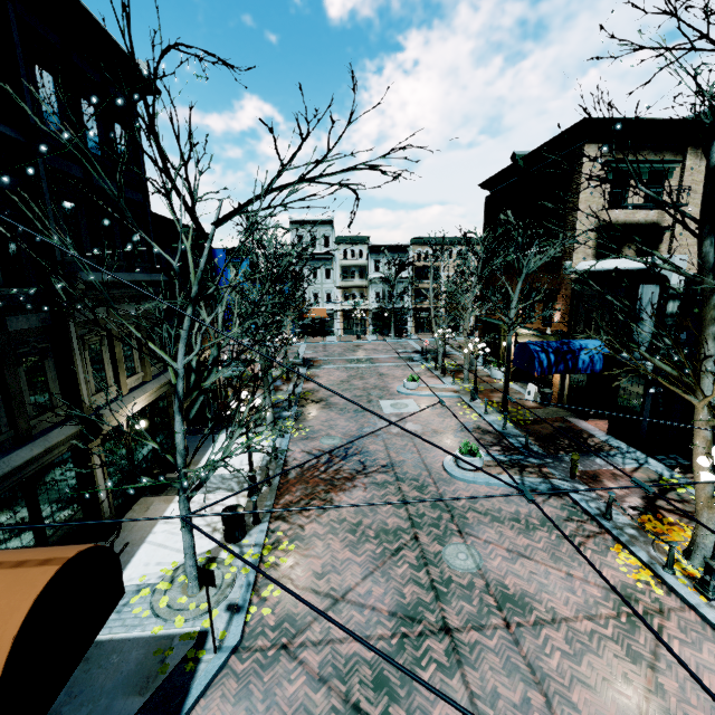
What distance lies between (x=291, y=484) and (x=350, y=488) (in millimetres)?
2204

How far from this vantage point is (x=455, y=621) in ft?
25.5

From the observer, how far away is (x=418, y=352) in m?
35.5

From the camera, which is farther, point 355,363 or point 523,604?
point 355,363

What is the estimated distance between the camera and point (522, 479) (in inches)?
505

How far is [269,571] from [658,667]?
834 centimetres

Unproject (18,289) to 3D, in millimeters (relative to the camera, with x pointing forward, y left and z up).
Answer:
(8031, 7617, 1518)

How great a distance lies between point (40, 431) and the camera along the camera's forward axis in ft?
28.0

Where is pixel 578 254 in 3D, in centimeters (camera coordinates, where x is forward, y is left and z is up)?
(1762, -1088, 509)

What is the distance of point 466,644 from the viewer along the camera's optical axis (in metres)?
7.29

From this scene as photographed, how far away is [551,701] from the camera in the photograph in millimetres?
6285

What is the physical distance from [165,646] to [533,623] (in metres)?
7.66

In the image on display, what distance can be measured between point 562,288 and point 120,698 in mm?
21881

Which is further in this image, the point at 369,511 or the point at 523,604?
the point at 369,511

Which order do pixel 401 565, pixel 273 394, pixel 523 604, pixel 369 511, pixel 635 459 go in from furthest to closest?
pixel 273 394, pixel 635 459, pixel 369 511, pixel 401 565, pixel 523 604

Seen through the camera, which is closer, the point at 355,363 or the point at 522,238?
the point at 522,238

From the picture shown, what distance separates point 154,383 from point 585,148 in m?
21.2

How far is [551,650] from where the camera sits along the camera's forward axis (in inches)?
281

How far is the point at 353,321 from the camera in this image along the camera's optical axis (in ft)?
150

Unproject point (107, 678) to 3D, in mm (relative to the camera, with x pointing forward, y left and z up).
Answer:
(6648, 4644, -5973)

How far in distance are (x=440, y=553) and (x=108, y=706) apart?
24.5ft

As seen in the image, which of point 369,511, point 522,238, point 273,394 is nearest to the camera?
point 369,511

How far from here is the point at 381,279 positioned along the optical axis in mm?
44406
